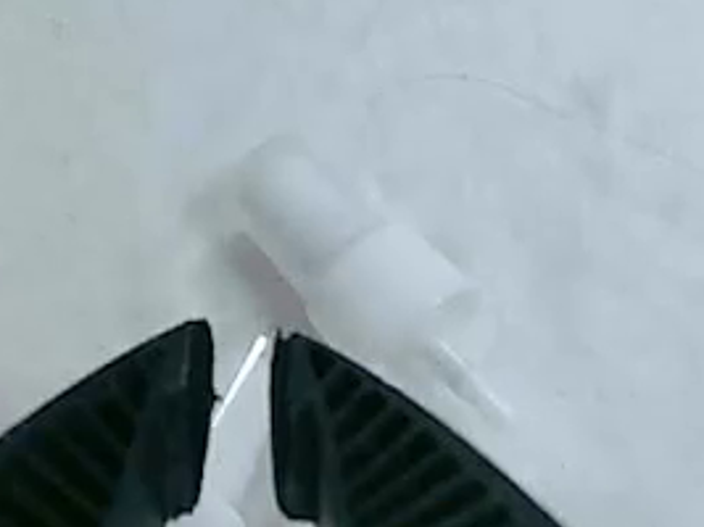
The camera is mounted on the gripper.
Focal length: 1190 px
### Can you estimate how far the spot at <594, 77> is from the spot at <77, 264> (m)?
0.105 metres

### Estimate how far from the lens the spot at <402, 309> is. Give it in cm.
20.2 centimetres

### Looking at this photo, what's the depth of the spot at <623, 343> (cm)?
20.2 centimetres

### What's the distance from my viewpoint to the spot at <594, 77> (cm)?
23.2 centimetres

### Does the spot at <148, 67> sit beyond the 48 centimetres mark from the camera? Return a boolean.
False

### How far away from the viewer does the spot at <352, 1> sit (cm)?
24.0 centimetres

